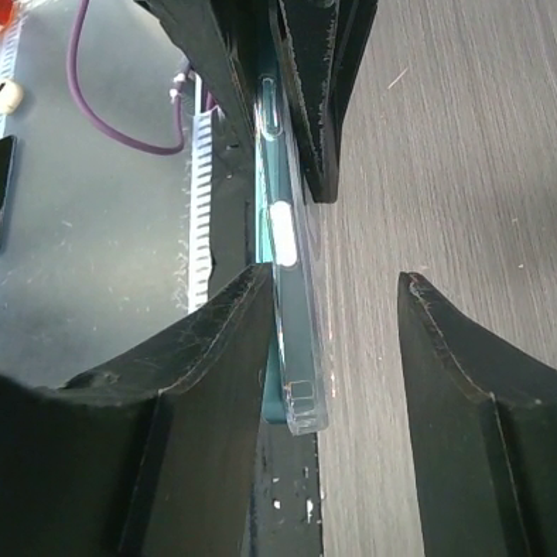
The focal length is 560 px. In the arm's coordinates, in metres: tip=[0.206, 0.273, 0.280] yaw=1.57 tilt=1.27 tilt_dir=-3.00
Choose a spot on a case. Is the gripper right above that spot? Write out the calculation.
Case: pixel (291, 345)
Going straight down, the gripper lands at: (503, 370)
Error right in the picture ~ -0.014 m
Error up in the picture ~ -0.015 m (measured in the arm's xy plane; from this camera angle, the point appears above the landing spot)
Picture right, in the arm's axes = (cos(yaw), sin(yaw)) = (cos(1.57), sin(1.57)) = (0.001, 1.000)
Picture up, in the arm's axes = (-sin(yaw), cos(yaw)) = (-1.000, 0.001)
Move = error right * picture right + error up * picture up = -0.014 * (0.001, 1.000) + (-0.015) * (-1.000, 0.001) = (0.015, -0.014) m
Goal = tip + move = (0.206, 0.273) + (0.015, -0.014) = (0.221, 0.259) m
Distance to move = sqrt(0.015**2 + (-0.014)**2) = 0.021 m
Lined up (within 0.02 m)? 0.021 >= 0.02, so no
